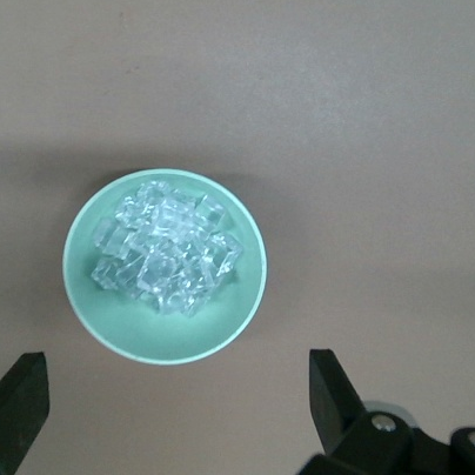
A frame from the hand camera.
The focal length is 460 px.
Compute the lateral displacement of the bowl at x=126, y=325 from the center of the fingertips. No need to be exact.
Left: 46 mm.
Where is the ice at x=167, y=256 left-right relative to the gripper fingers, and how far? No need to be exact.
Left: 17 mm.
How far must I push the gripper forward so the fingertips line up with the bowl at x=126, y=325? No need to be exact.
155 mm.
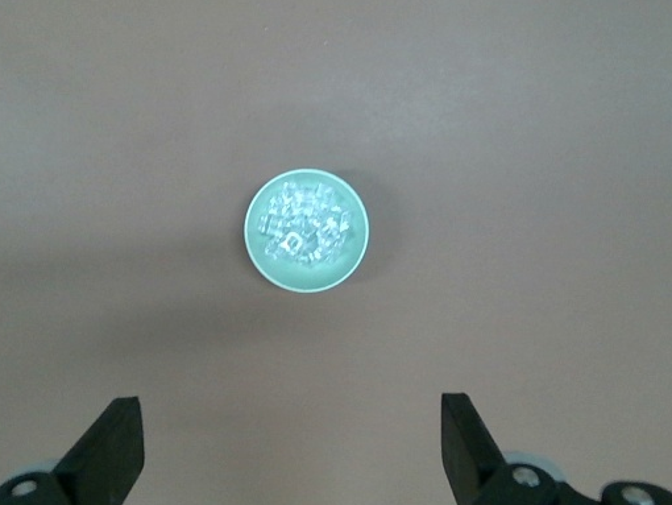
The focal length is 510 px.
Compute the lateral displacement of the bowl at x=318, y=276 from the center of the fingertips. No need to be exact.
Right: 6 mm.
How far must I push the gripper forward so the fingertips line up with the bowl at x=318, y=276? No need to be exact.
423 mm.
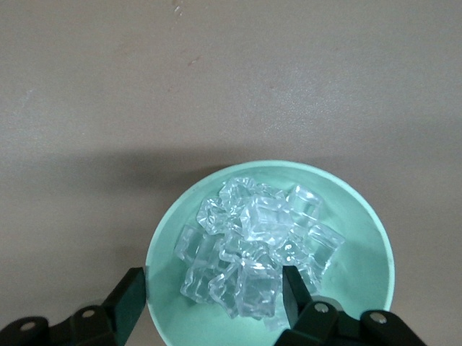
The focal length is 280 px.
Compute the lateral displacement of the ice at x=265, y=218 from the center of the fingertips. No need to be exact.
Right: 31 mm.
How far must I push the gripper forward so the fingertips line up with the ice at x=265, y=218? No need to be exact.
15 mm.
